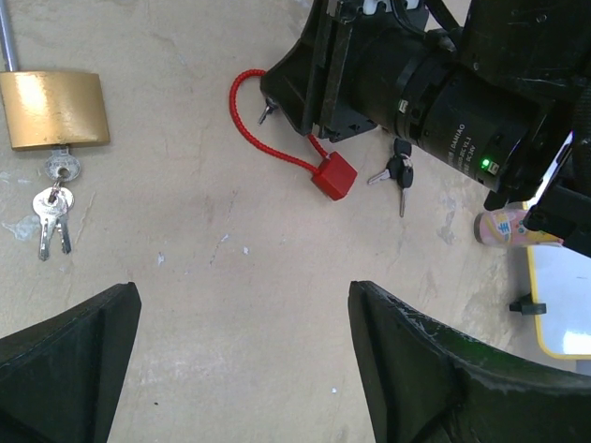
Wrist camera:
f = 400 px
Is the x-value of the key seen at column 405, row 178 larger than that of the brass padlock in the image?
yes
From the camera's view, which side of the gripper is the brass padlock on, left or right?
left
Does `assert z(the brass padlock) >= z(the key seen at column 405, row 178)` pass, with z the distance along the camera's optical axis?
no
